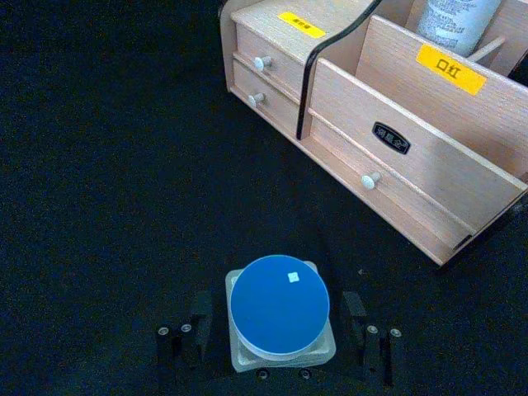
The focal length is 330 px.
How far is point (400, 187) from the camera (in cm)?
24.8
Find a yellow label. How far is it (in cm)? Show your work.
Pixel: (450, 68)
Edges: (418, 50), (482, 88)
Size in pixels = √((482 - 418)² + (88 - 50)²) = 74 px
Physical size ≈ 5.1 cm
Distance from the camera = focal length × physical size / size in pixels = 330 × 5.1 / 74 = 22.7 cm
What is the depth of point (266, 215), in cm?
27.0
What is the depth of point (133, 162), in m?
0.300
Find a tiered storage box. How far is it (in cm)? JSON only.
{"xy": [396, 115], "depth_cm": 21.2}
